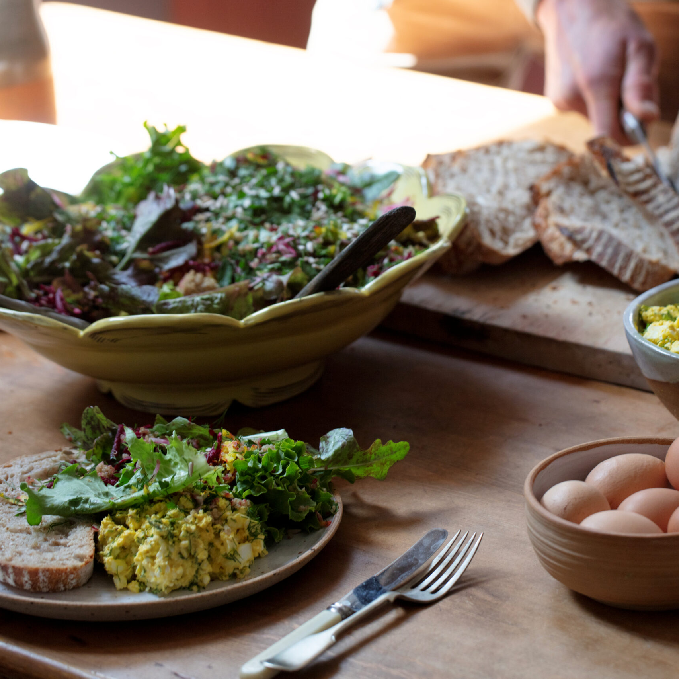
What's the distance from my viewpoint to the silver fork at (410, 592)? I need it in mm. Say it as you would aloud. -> eight hundred forty-six millimetres
